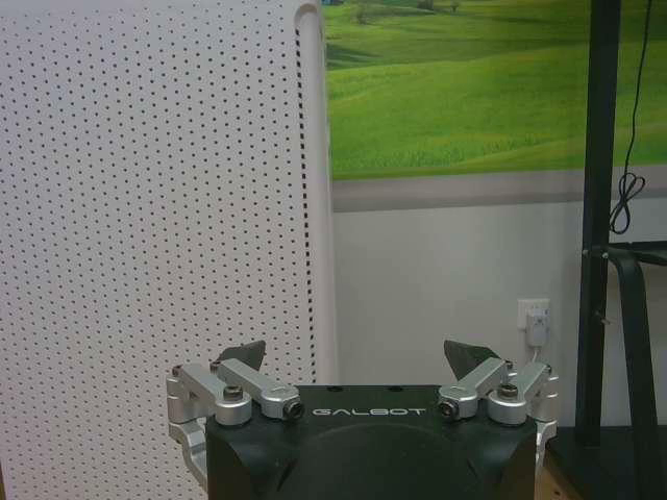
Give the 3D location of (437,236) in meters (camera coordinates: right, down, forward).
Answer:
(0.271, -0.052, 1.089)

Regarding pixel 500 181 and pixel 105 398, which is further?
pixel 500 181

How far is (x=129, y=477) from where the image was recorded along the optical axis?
0.647 meters

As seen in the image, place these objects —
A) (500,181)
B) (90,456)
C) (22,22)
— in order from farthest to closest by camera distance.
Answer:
(500,181)
(90,456)
(22,22)

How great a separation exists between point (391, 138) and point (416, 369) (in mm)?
632

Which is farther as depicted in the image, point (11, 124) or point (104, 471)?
point (104, 471)

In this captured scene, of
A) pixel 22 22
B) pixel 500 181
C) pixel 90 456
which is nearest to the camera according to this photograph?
pixel 22 22

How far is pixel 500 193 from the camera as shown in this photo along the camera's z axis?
106.4 cm

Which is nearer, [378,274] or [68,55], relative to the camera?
[68,55]

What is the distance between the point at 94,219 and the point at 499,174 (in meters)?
0.917

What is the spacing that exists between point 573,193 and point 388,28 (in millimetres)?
634

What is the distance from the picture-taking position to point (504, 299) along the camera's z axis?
1101mm

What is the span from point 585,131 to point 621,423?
0.797 meters

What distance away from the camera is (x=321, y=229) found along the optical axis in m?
0.602

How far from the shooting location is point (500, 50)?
3.332ft

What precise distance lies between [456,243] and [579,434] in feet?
1.855

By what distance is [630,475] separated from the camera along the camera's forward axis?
35.51 inches

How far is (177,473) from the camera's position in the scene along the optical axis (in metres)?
0.641

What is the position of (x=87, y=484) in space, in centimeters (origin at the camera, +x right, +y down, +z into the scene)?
(-39.7, 36.6, 65.3)

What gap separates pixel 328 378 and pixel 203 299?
0.728 feet

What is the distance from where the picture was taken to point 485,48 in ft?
3.337

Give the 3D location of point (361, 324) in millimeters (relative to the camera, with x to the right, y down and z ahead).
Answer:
(72, 188, 1135)

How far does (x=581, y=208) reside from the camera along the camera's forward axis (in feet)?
3.467
